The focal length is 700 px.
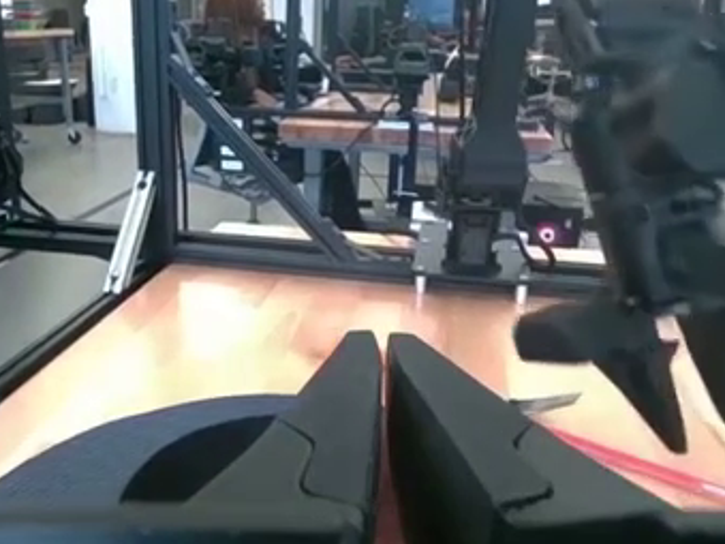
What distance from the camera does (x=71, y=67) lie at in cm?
454.5

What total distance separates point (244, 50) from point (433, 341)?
1988 mm

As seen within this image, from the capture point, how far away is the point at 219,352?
2.115 feet

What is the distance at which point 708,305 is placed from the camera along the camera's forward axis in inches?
15.10

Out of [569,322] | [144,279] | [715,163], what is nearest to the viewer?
[715,163]

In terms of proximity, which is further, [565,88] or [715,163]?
[565,88]

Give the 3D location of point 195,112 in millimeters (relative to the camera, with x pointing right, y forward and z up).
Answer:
(-205, 829, 194)

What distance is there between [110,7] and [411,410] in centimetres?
490.7

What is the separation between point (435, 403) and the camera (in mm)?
81

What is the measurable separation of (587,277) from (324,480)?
844 mm

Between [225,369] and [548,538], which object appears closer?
[548,538]

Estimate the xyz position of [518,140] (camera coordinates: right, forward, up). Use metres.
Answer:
(0.153, 0.700, 0.131)

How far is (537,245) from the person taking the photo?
0.88 meters

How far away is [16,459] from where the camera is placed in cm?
46.2

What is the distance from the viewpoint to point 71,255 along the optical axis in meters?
0.97

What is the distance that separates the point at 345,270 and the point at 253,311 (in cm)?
16.3

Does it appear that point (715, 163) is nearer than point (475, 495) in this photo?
No

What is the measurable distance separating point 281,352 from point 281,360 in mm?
20

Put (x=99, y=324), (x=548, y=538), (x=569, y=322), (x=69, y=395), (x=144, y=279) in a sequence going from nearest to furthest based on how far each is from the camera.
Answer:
(x=548, y=538) → (x=569, y=322) → (x=69, y=395) → (x=99, y=324) → (x=144, y=279)

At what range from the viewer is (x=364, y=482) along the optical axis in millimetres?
63

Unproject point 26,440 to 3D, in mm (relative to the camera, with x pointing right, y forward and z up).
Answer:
(-243, 484, -121)

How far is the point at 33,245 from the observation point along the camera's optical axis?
0.93 m
